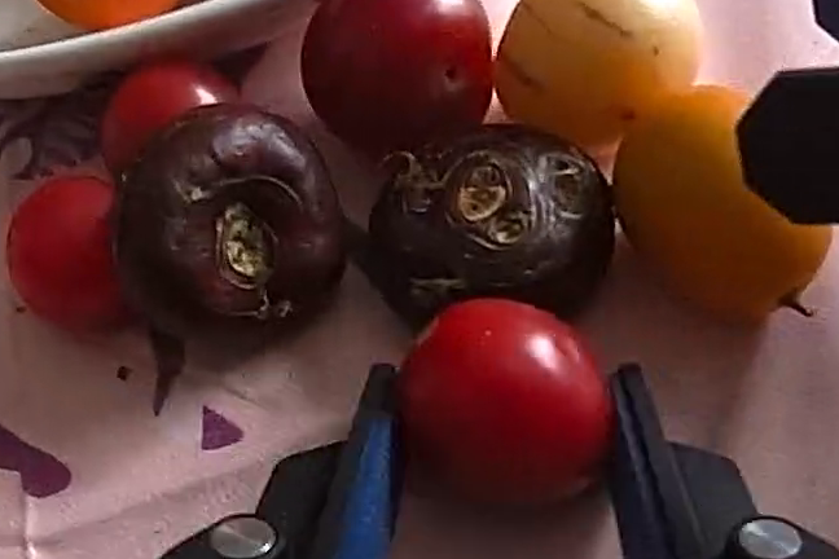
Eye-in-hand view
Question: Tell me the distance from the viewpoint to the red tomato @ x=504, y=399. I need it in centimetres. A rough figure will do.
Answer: 10 cm

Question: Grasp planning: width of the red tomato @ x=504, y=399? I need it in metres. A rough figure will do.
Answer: 0.03 m

